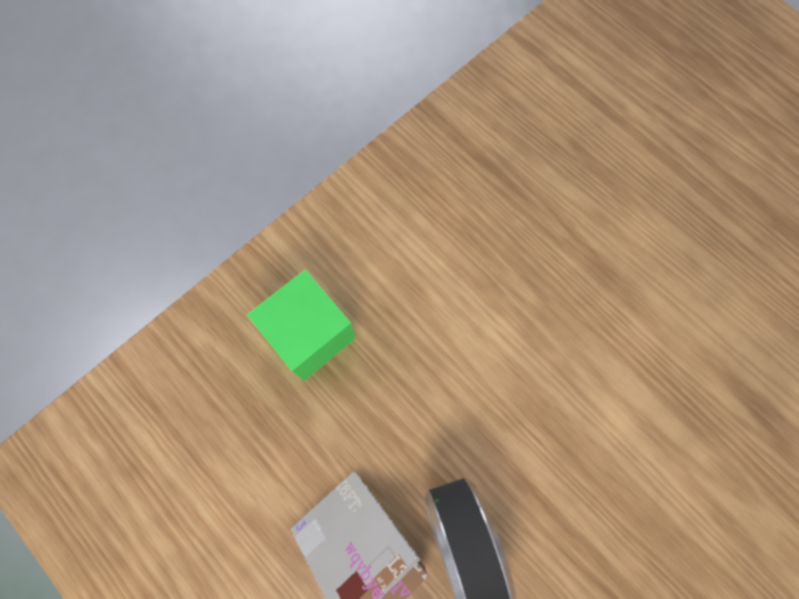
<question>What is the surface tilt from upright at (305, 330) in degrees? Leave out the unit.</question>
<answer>90</answer>
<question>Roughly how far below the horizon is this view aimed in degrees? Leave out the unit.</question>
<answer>74</answer>
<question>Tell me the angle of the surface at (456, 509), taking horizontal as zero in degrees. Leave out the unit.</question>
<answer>43</answer>
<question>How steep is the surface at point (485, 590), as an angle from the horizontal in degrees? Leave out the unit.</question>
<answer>24</answer>
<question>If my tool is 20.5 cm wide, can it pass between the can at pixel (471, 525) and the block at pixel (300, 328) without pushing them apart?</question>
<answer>No.</answer>
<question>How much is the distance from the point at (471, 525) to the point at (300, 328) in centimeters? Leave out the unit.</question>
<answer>17.3</answer>
